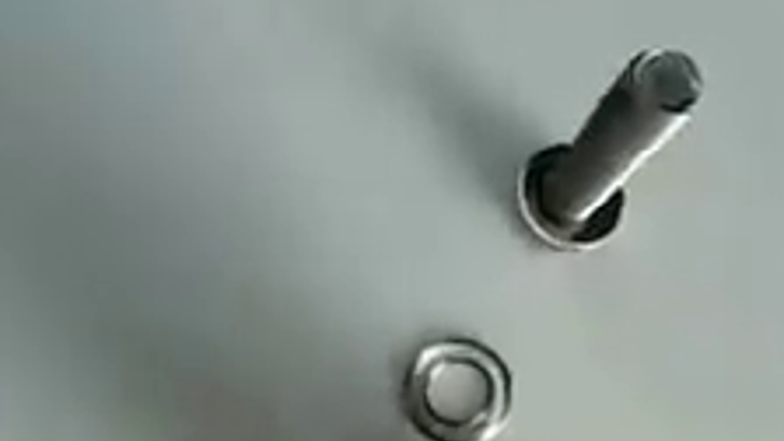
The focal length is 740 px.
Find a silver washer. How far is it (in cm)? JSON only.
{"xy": [474, 425], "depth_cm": 12.3}
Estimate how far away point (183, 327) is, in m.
0.127
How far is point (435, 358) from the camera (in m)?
0.126
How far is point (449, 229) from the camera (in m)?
0.132
